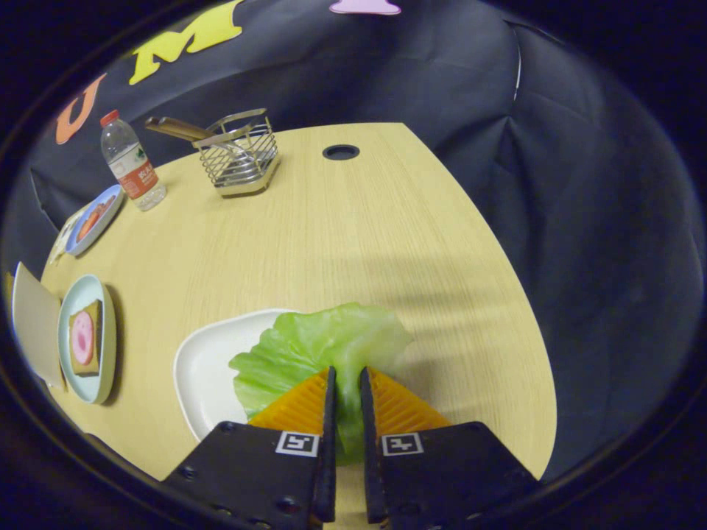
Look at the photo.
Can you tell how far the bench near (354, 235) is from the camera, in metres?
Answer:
It's 0.223 metres away.
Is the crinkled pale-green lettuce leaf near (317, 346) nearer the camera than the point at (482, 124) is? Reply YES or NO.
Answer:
YES
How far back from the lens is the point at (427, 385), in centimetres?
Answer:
13.5 centimetres from the camera.
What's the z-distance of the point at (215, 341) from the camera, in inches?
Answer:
6.1 inches or so.
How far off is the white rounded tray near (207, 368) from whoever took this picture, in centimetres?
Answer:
Estimated at 14.1 centimetres.
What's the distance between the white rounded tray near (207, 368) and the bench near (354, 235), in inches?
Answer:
Roughly 7.4 inches in a straight line.
